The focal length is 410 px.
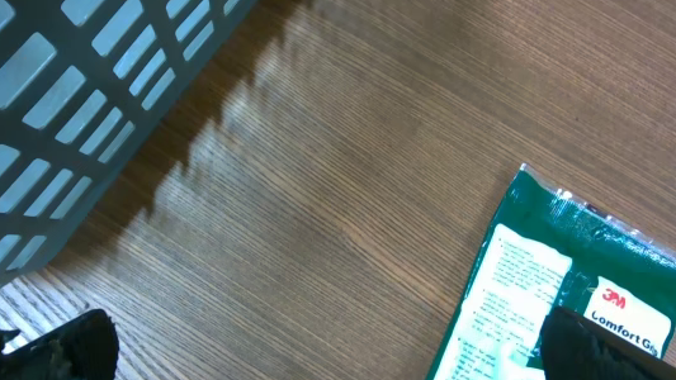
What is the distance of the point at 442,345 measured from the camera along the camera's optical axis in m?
0.25

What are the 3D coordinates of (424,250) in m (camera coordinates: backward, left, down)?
(-0.273, -0.057, 0.040)

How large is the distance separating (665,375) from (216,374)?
0.24 metres

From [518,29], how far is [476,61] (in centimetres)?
4.6

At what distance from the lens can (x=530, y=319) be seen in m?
0.26

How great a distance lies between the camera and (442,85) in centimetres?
30.0

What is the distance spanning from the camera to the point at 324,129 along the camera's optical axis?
0.28 m

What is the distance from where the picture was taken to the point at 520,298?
258 millimetres

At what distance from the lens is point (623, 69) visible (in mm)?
315

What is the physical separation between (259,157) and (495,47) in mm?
195

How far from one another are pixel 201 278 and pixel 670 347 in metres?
0.31

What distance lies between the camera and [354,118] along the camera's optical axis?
0.947ft

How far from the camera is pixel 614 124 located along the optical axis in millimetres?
304

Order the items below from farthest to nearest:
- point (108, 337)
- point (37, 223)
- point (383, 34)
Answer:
point (383, 34) → point (37, 223) → point (108, 337)

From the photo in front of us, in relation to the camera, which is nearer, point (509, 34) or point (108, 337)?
point (108, 337)

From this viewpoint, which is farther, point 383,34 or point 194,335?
point 383,34

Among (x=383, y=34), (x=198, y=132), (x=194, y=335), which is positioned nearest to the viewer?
(x=194, y=335)

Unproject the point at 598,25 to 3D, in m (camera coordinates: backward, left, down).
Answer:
(-0.322, -0.204, -0.129)

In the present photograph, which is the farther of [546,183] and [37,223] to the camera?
[546,183]

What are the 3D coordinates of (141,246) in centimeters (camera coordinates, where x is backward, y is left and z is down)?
(-25.9, 12.5, 3.6)

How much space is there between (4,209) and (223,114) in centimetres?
14.3

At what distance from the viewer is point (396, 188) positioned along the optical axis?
280 millimetres

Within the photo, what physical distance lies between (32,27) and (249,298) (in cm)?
18.2
